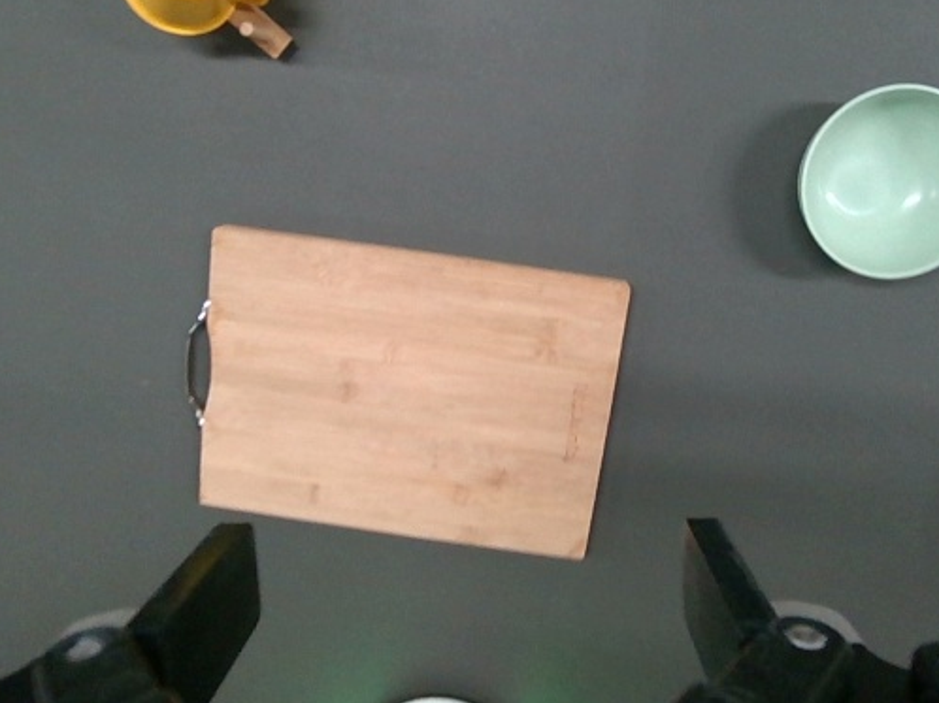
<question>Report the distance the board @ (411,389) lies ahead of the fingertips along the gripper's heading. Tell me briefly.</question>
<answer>422 mm from the fingertips.</answer>
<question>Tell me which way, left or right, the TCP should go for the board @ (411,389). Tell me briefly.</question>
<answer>Left for the board @ (411,389).</answer>
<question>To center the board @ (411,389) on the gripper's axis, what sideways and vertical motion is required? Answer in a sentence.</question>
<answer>You'd move 76 mm left and 54 mm down.</answer>
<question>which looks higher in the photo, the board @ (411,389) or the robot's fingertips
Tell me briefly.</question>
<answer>In the photo, the board @ (411,389) appears higher than the robot's fingertips.</answer>
